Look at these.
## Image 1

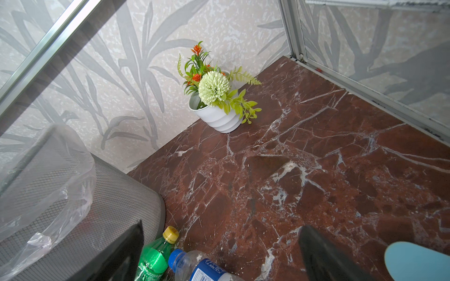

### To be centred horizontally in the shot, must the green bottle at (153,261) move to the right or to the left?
right

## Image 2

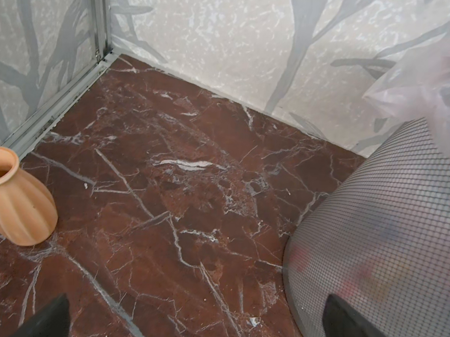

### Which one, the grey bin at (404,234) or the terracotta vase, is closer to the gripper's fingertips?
the grey bin

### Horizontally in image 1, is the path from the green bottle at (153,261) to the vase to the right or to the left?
right

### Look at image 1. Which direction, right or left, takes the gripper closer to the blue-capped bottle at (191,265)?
left

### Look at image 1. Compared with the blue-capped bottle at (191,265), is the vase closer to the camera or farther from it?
farther

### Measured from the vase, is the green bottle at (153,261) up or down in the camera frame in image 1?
down

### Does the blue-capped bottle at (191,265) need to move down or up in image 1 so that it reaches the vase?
up

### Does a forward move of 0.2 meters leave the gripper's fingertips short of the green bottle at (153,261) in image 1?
no

